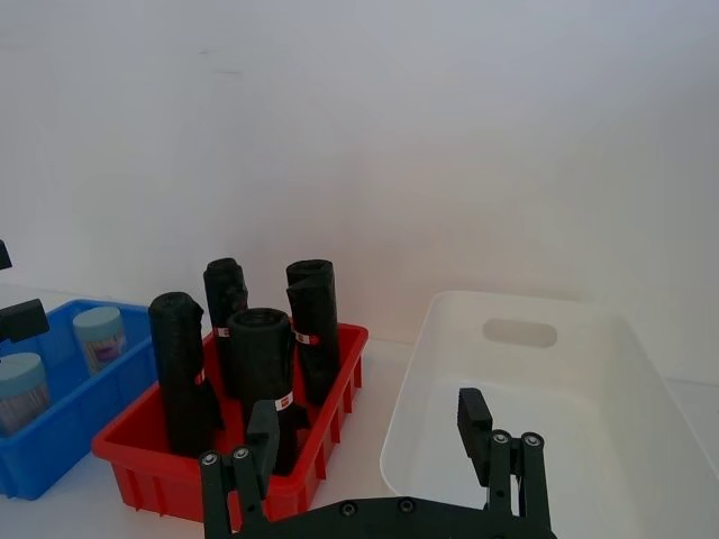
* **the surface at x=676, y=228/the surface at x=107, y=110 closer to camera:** surface at x=676, y=228
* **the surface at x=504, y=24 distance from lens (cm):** 44.4
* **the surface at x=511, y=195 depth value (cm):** 50.1
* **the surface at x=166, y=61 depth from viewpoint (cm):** 56.0
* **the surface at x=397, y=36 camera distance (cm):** 47.6
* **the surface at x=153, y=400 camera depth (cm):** 40.2
